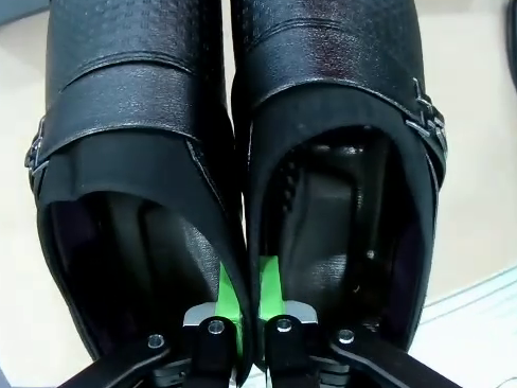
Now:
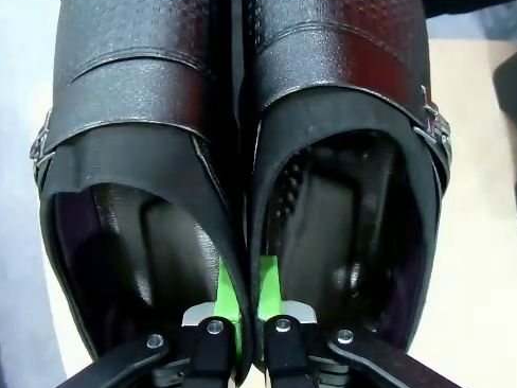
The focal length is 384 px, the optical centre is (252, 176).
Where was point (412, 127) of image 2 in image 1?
moved
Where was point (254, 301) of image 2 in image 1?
moved
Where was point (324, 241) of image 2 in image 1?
moved
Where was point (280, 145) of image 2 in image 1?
moved
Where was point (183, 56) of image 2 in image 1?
moved
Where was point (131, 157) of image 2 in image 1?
moved
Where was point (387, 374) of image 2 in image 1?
on the gripper
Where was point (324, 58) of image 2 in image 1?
moved
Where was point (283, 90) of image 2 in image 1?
moved
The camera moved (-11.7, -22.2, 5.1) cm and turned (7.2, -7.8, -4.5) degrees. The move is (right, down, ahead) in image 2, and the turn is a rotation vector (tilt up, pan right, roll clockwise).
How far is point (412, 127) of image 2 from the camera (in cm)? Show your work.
In image 1: it moved, so can't triangulate
Depth ≈ 11.1 cm
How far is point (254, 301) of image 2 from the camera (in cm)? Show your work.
In image 1: it moved, so can't triangulate
Depth ≈ 11.8 cm
